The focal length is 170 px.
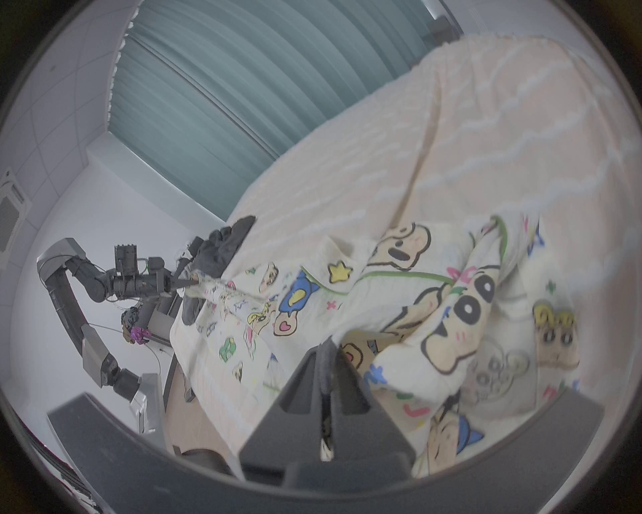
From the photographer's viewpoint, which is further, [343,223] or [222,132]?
[222,132]

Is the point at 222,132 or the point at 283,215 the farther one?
the point at 222,132

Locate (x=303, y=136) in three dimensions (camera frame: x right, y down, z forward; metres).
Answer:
(-0.155, -1.091, 1.367)

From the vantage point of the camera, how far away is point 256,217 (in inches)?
24.75

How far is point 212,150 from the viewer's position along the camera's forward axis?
1.527 metres

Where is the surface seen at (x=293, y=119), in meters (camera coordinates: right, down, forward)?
(-0.230, -1.181, 1.237)

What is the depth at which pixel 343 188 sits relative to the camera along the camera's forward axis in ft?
0.982

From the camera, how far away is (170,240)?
2020mm

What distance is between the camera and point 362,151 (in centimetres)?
34.0

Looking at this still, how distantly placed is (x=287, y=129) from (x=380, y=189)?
1.565m

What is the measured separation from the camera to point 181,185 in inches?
78.31

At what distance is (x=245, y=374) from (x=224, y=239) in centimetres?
63.7

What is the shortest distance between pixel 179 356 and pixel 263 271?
60.2 centimetres

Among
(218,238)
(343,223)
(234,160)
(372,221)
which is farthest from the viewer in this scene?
(234,160)

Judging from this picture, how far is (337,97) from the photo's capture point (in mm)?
1034

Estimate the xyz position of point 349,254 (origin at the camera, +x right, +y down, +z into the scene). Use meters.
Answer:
(0.032, -0.003, 0.189)

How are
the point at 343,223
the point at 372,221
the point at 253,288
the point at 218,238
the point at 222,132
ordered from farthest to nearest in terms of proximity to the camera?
the point at 222,132 > the point at 218,238 > the point at 253,288 > the point at 343,223 > the point at 372,221

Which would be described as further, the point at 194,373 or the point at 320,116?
the point at 320,116

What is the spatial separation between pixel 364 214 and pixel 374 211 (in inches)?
0.60

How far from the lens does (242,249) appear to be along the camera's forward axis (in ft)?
1.707

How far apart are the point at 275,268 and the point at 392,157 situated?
10.64 inches

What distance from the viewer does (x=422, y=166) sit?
0.190m

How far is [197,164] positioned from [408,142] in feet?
7.875
